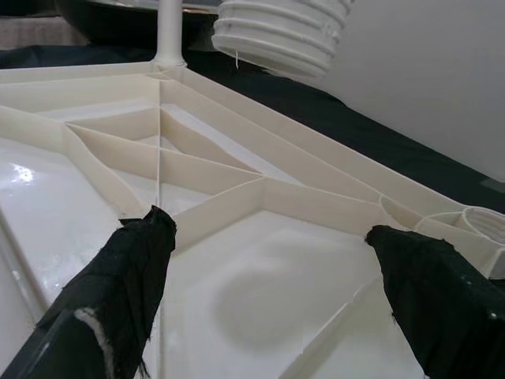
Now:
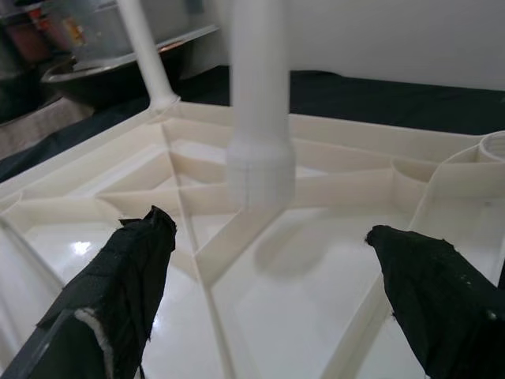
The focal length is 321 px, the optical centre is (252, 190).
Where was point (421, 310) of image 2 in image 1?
on the gripper
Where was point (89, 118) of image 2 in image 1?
[81, 47]
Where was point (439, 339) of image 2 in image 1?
on the gripper
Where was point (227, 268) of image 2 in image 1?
[189, 247]
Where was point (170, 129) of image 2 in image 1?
[167, 89]
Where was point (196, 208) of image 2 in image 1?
[171, 176]
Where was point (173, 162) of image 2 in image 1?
[161, 122]
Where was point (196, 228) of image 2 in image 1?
[167, 196]
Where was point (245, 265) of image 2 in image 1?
[208, 250]
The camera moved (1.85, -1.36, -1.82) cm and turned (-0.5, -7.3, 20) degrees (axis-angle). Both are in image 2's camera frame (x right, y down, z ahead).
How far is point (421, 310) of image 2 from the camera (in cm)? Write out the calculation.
Same point in image 1: it moves with the camera, so can't triangulate
Depth ≈ 7.5 cm
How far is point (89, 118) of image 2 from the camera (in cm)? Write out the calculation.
Same point in image 1: (81, 47)
Lens distortion: small
Corrected for the turn = (81, 47) rotated by (0.5, 7.3, -20) degrees = (94, 109)
Disparity in y = 109 - 118 = -9 px, too small to triangulate
Depth ≈ 67.1 cm
